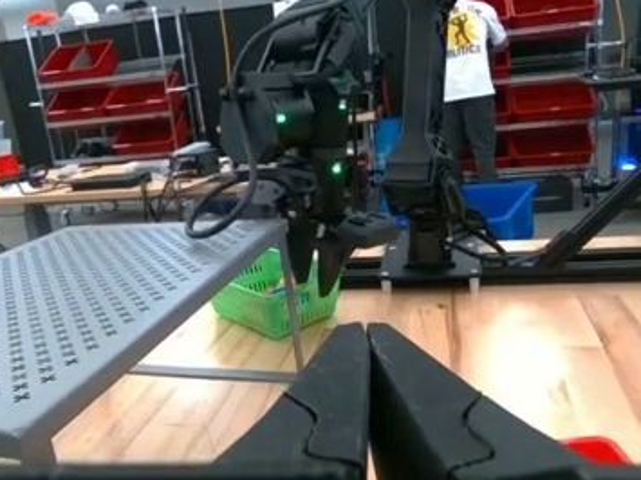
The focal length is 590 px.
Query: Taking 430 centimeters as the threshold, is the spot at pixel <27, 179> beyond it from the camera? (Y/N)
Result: N.
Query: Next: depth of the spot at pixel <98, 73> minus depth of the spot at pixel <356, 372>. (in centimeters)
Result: 420 centimeters.
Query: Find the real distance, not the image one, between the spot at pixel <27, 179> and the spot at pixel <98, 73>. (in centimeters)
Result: 205 centimeters.
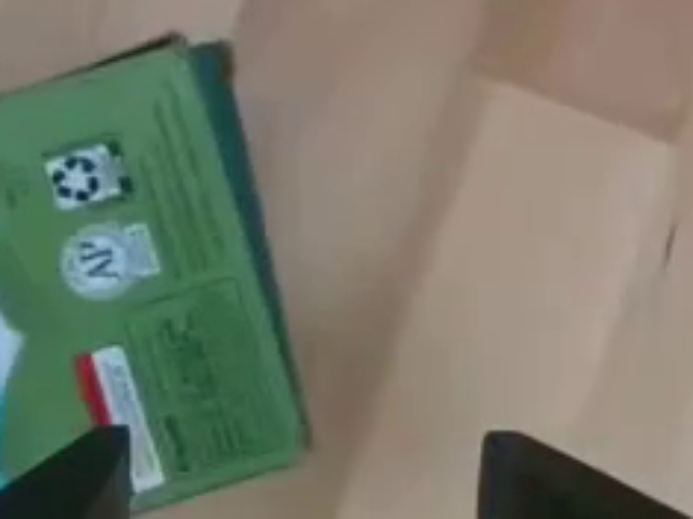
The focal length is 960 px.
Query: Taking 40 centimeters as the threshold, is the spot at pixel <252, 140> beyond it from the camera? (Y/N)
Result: N.
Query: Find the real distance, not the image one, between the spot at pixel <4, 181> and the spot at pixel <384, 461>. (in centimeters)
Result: 9 centimeters.
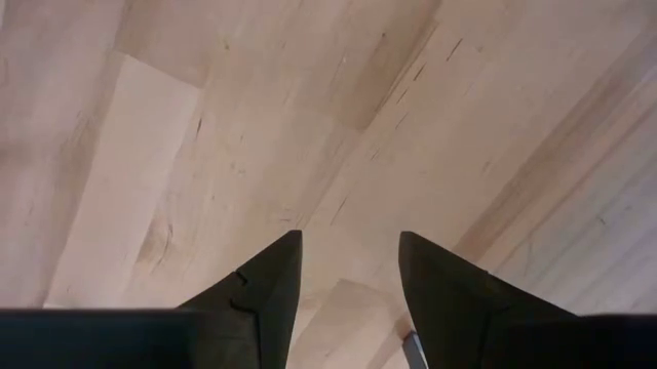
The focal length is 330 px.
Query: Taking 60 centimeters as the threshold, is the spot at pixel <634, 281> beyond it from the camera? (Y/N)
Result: N.
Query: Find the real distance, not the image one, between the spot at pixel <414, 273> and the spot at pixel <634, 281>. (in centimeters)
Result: 33 centimeters.
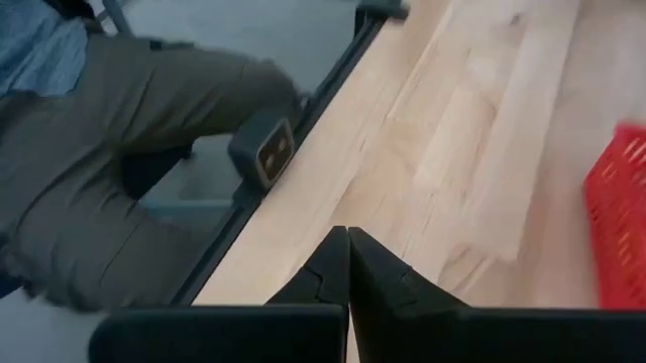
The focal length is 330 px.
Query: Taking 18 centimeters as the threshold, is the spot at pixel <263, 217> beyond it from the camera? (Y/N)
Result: Y.
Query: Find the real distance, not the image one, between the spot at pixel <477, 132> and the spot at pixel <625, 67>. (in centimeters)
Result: 19 centimeters.
